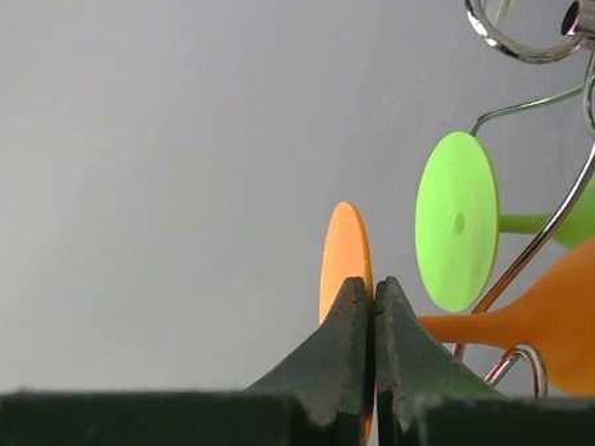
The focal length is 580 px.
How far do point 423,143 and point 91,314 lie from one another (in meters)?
0.42

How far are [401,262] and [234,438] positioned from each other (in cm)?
63.4

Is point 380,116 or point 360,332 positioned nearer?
point 360,332

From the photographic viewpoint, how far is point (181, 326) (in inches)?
26.34

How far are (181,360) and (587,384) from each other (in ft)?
1.84

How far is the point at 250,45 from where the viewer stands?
67.0 centimetres

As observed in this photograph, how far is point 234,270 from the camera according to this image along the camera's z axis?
0.67 m

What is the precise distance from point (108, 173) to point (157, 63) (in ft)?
0.45

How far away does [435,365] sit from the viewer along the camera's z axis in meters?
0.09

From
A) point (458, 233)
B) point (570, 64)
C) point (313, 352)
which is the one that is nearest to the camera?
point (313, 352)

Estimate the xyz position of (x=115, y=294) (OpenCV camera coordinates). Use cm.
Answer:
(-19.9, 8.0, 67.4)

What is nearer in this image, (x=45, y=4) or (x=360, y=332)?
(x=360, y=332)

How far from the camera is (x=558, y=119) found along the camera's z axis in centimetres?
64.5

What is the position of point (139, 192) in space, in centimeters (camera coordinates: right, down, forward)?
(-17.3, -3.4, 67.5)

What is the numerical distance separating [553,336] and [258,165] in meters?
0.53

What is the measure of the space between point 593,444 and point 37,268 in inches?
28.17

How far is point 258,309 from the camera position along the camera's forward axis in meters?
0.66

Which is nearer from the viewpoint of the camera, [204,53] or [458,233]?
[458,233]

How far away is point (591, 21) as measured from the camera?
0.14 meters

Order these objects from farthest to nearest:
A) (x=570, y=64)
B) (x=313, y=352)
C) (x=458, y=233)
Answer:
(x=570, y=64) → (x=458, y=233) → (x=313, y=352)

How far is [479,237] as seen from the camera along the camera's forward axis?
8.59 inches

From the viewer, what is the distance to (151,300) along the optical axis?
0.67 m

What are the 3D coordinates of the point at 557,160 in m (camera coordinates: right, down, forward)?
(0.307, -0.074, 0.644)
